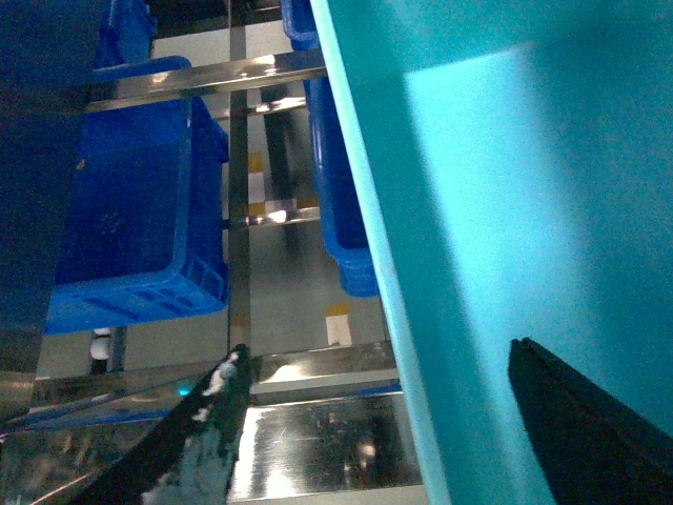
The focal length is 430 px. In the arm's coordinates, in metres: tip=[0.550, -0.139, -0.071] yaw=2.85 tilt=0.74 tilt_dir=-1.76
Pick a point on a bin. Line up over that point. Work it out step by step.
Bin: pixel (526, 158)
Spot straight below the gripper: (384, 352)
Offset right in the image: about 0.069 m
Offset up in the image: about 0.086 m
Image right, in the arm's axes = (cos(yaw), sin(yaw)) = (cos(2.85), sin(2.85)) = (-0.958, 0.287)
Image up, in the arm's axes = (-sin(yaw), cos(yaw)) = (-0.287, -0.958)
Move = offset right * image right + offset up * image up = 0.069 * (-0.958, 0.287) + 0.086 * (-0.287, -0.958) = (-0.091, -0.063) m
Goal = tip + move = (0.550, -0.139) + (-0.091, -0.063) = (0.459, -0.202) m
Length of the move = sqrt((-0.091)^2 + (-0.063)^2) = 0.111 m
Lined up before moving (within 0.02 m)? 0.111 >= 0.02, so no
